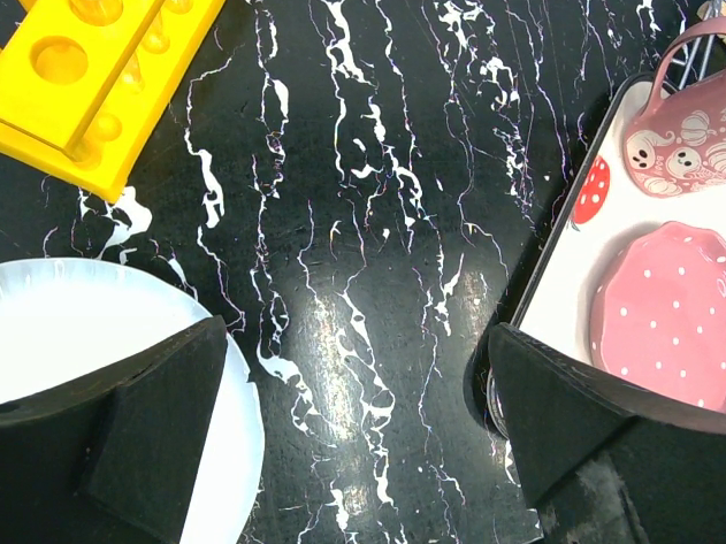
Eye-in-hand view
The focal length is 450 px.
When pixel (70, 443) and pixel (115, 350) are compared by distance to the camera, the closer is pixel (70, 443).
Comparing pixel (76, 250) with pixel (479, 145), the object at greater depth is pixel (479, 145).
Measured point to point, pixel (479, 145) and pixel (138, 143) are 0.249 m apart.
The depth at pixel (138, 143) is 0.278 m.
Weighing pixel (491, 323) against pixel (22, 369) for camera distance, the nearer is pixel (22, 369).
Measured in 3D, the distance from pixel (491, 323) to pixel (76, 250) is 0.294 m.
The estimated distance from pixel (22, 369) to pixel (70, 443) is 0.223 m.
